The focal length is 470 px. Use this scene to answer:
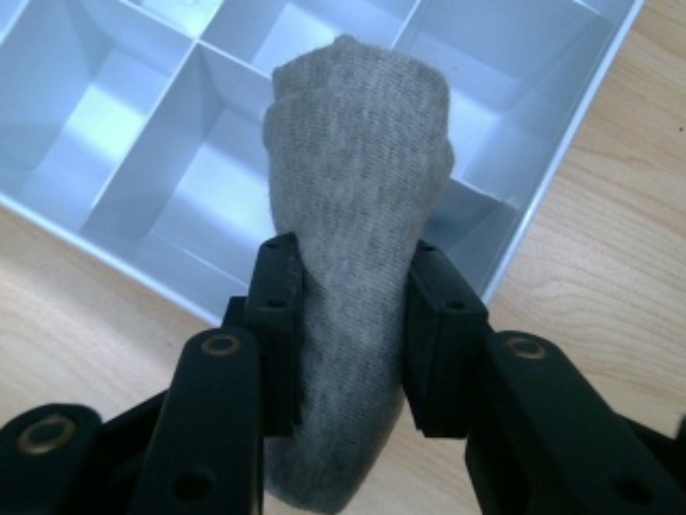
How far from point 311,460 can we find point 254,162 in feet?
0.49

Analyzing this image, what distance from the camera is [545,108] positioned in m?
0.17

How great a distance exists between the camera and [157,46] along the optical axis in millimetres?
181

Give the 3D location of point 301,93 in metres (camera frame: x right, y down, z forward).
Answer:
(-0.008, -0.031, 0.088)

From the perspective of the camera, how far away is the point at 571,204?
22.3 cm

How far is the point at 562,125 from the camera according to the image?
0.478 feet

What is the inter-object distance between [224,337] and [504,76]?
20.2 centimetres

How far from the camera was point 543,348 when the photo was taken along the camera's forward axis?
73 mm

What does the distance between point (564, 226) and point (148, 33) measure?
196mm

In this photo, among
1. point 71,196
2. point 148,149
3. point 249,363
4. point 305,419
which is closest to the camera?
point 249,363

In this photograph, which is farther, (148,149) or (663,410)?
(663,410)

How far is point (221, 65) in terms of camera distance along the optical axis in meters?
0.17

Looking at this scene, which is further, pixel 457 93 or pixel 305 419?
pixel 457 93

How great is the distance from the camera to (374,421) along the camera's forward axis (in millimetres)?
91

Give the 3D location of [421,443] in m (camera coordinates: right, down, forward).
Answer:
(0.034, 0.081, 0.206)

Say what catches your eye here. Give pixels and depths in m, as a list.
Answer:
- rolled grey sock (359, 194): 0.086 m
- white compartment tray (67, 119): 0.204 m

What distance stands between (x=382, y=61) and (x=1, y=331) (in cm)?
20.9

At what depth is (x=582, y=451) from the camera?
5.3 centimetres
